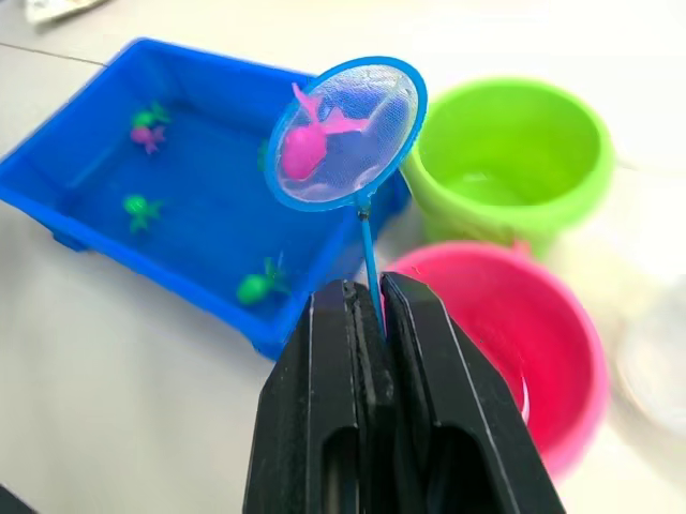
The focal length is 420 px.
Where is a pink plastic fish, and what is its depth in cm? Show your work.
Location: (142, 134)
Edges: (132, 140), (164, 140)
Size in the image = 164 - 132 = 32 px
Actual size ≈ 3.0 cm
Depth = focal length · actual size / size in the image = 420 · 3.0 / 32 = 39.4 cm
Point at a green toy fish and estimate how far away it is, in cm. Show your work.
Location: (144, 211)
Edges: (130, 214), (160, 206)
Size in the image = √((160 - 130)² + (214 - 206)²) = 31 px
Actual size ≈ 2.6 cm
Depth = focal length · actual size / size in the image = 420 · 2.6 / 31 = 35.2 cm
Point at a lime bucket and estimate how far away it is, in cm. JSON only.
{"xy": [508, 165], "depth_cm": 29.6}
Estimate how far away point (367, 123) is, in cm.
17.0
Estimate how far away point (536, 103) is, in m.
0.26
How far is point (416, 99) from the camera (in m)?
0.16
